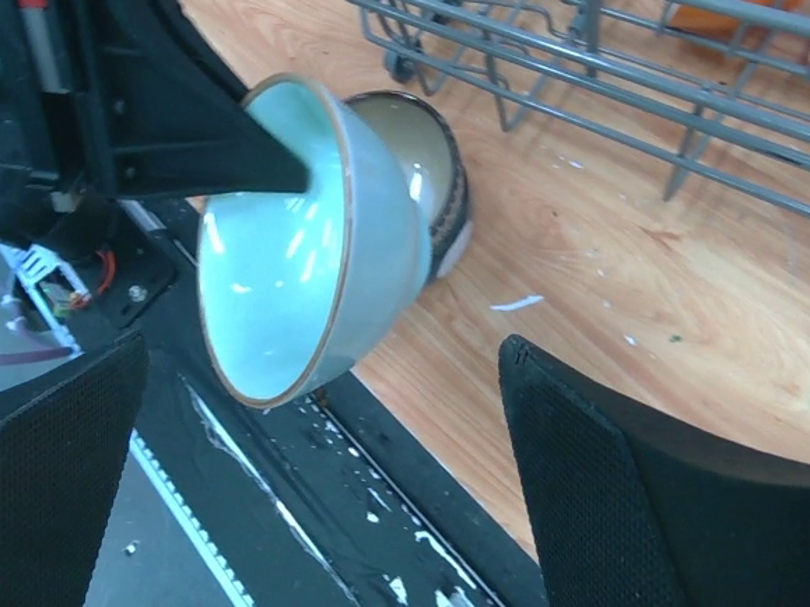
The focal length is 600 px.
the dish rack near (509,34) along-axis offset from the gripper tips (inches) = 7.5
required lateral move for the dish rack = right
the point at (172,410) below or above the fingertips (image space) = below
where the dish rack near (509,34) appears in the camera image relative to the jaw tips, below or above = above
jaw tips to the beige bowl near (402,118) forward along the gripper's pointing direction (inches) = 8.8
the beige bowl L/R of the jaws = right
